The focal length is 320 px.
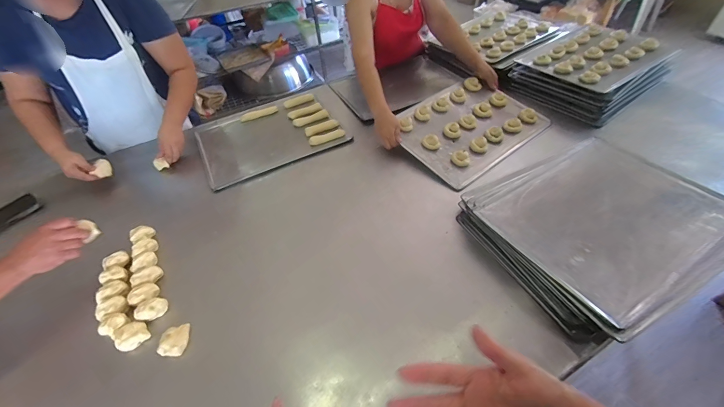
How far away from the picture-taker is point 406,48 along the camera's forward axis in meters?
1.31

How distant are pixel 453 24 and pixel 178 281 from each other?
121.2 centimetres

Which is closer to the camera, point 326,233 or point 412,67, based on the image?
point 326,233

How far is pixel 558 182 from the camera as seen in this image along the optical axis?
765mm

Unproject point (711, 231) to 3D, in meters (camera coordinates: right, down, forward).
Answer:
(0.699, 0.056, 0.634)

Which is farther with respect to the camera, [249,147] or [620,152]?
[249,147]

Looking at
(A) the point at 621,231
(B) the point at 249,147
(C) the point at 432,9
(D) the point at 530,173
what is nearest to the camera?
(A) the point at 621,231

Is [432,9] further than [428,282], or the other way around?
[432,9]

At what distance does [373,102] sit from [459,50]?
0.44 metres

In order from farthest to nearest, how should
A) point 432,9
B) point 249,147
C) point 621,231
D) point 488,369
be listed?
point 432,9 > point 249,147 > point 621,231 > point 488,369

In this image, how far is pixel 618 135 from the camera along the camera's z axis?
1.00 meters

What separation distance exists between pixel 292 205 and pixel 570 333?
0.67 meters

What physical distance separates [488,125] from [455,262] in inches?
21.71

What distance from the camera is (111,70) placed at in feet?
3.07

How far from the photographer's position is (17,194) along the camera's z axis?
0.98 meters

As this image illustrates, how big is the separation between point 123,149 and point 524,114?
133.1cm

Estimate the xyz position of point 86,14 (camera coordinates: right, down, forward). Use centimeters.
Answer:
(-74.5, -51.1, 85.5)

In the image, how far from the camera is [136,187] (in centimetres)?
95.0

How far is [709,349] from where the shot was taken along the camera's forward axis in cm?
126.1

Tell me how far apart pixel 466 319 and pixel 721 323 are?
1471 mm

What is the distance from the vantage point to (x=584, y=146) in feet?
2.71

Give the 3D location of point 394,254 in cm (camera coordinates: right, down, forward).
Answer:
(7.6, 12.0, 74.0)

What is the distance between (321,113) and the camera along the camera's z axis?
1.13 metres
